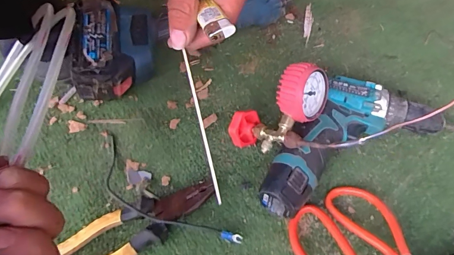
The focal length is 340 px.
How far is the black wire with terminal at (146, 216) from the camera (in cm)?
35.5
